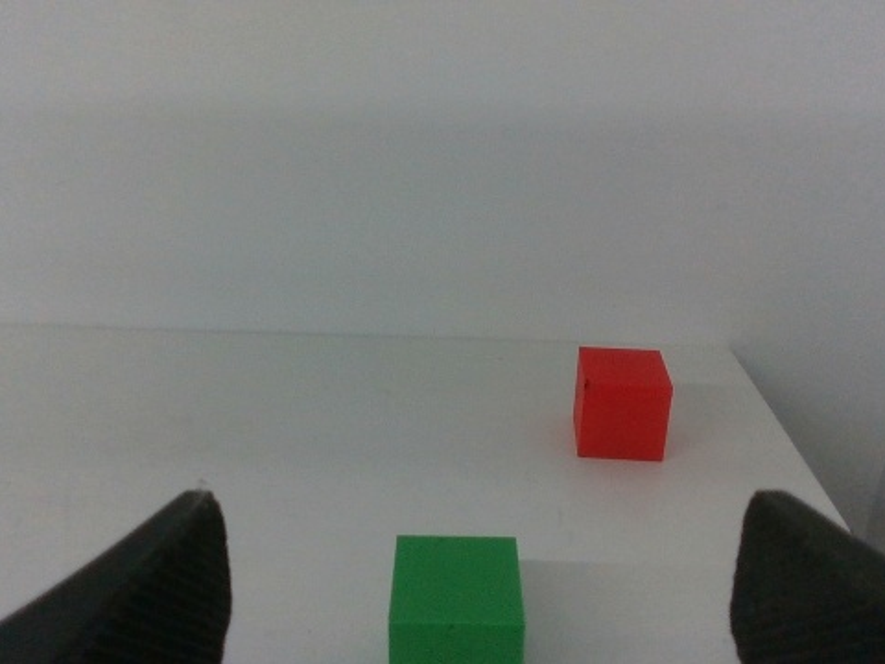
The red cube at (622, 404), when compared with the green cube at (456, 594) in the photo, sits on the right.
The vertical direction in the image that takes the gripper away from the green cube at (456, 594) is up.
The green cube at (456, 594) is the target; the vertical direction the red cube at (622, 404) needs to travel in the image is down.
